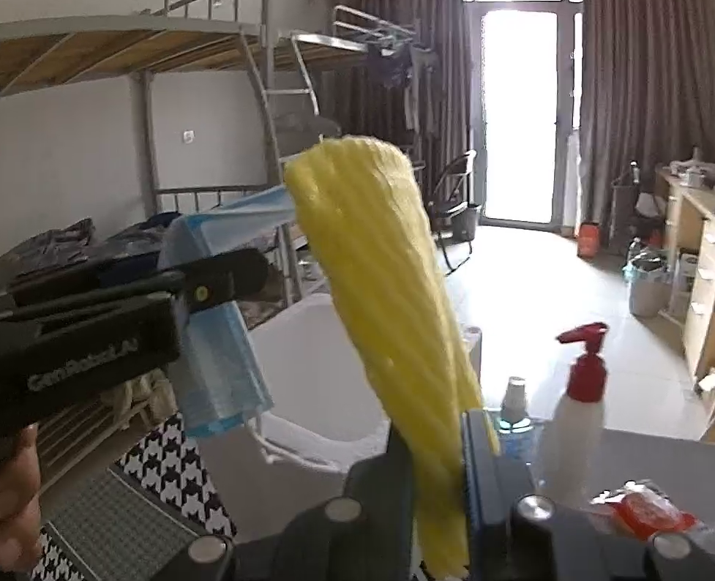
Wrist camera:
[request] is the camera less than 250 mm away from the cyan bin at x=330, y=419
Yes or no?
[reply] no cyan bin visible
[request] How far off is the point at x=80, y=351 from whoever took this picture?
[reply] about 98 mm
[request] In this photo, does the point at x=180, y=531 lie less than 600 mm from the point the shot was taken from? Yes or no?
[reply] yes
[request] Find a white bin and give the pixel.
[reply] x=319, y=395
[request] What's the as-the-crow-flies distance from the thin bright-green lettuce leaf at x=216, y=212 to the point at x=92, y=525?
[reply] not in frame
